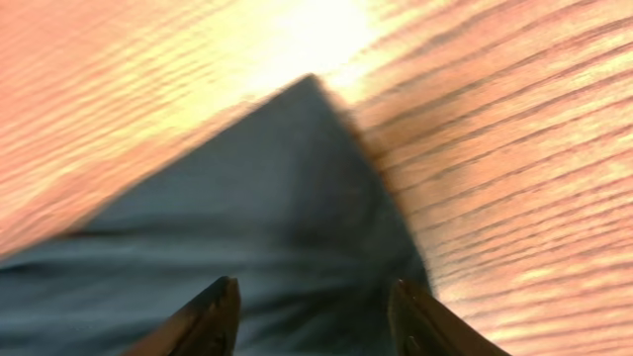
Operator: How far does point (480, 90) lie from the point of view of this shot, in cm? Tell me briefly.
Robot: The distance from the camera to point (480, 90) is 12.8 centimetres.
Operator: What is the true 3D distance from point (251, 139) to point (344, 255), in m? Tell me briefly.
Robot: The real-world distance between point (251, 139) and point (344, 255) is approximately 0.069 metres.
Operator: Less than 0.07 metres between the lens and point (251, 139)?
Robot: No
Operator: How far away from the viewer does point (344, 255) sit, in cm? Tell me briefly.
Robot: Along the camera's viewing axis, point (344, 255) is 15.1 centimetres out.
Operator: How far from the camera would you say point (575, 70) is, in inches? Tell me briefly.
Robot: The distance from the camera to point (575, 70) is 4.8 inches.
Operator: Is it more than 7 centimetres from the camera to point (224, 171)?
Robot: Yes
